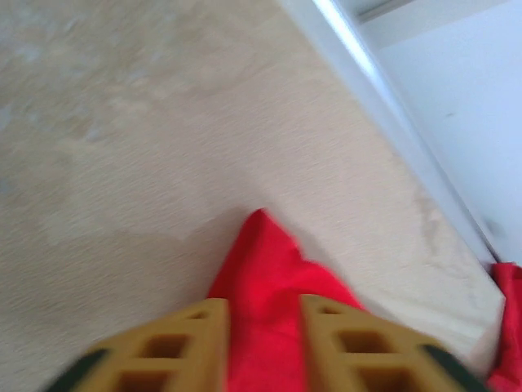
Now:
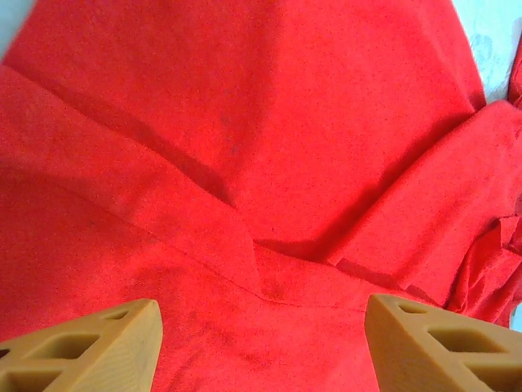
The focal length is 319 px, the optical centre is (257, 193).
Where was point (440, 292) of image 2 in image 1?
out of view
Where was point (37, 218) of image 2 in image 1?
out of view
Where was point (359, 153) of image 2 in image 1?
out of view
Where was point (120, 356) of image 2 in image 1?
on the gripper
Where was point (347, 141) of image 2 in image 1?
out of view
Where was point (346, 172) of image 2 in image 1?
out of view
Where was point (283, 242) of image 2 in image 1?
out of view
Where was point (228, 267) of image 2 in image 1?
out of view
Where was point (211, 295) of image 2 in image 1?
out of view
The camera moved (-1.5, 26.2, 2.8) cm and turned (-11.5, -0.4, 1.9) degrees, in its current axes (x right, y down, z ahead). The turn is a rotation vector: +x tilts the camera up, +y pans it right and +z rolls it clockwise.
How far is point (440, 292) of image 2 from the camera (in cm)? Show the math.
Match in image 1: out of view, so can't triangulate
Depth by eye ~ 31.5 cm
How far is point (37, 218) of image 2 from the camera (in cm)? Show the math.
Match in image 1: out of view, so can't triangulate
Depth by eye ~ 9.9 cm
